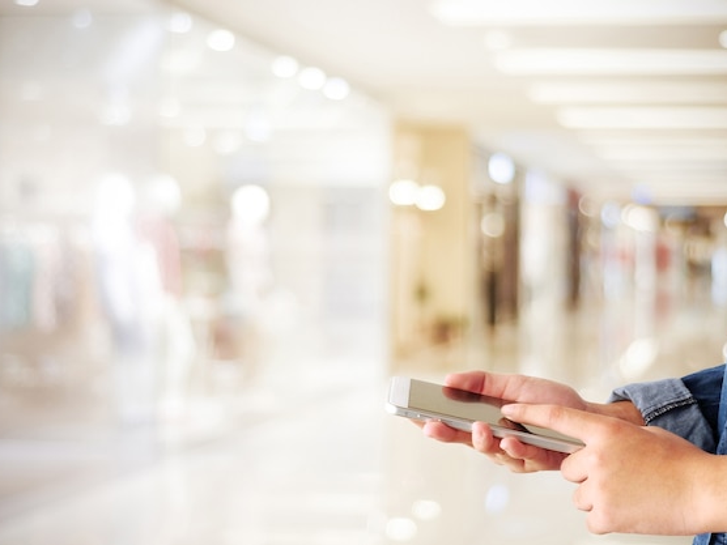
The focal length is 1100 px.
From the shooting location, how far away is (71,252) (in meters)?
8.04

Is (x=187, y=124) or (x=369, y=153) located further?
(x=369, y=153)

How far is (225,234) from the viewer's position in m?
9.37

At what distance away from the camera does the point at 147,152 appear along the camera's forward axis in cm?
821

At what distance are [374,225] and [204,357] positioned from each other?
4885 mm

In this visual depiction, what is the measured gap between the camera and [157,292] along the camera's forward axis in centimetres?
828

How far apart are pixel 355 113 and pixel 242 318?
3.86 metres

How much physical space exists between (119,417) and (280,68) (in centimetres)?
399

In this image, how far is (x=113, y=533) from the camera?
214 inches

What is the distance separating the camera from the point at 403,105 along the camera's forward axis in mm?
14281

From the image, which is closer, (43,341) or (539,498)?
(539,498)

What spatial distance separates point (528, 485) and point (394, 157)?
9.76 meters

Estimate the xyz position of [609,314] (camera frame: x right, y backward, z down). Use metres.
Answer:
(5.93, -26.61, 1.01)

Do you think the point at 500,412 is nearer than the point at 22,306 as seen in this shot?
Yes

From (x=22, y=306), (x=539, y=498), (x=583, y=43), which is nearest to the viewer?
(x=539, y=498)

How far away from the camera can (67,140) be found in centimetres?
807

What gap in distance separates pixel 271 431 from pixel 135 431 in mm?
1601

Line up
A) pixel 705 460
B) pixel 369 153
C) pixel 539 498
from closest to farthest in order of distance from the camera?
pixel 705 460, pixel 539 498, pixel 369 153

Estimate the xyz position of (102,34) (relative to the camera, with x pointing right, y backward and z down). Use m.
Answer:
(-1.91, -8.04, -1.74)

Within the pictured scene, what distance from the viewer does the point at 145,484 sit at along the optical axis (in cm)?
691

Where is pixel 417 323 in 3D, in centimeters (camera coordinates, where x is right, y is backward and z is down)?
(82, -1672, 77)

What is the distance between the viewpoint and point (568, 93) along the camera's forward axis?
1278 centimetres

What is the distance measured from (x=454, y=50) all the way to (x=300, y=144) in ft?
5.86
